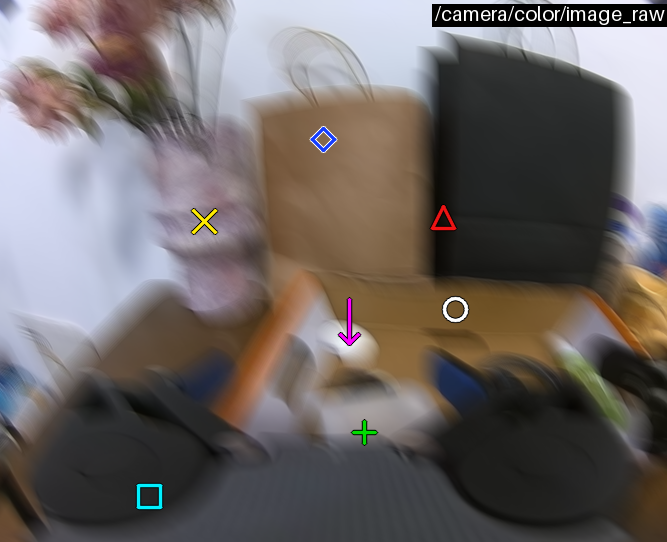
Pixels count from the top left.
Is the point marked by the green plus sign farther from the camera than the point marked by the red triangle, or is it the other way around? The point marked by the red triangle is further.
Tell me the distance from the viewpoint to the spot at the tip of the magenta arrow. 309 mm or so.
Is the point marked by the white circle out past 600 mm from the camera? nope
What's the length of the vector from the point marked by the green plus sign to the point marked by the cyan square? approx 167 mm
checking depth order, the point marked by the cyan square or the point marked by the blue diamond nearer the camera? The point marked by the cyan square, by the look of it.
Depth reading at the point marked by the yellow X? The depth is 322 mm.
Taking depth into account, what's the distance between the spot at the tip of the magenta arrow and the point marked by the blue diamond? I'd say 228 mm.
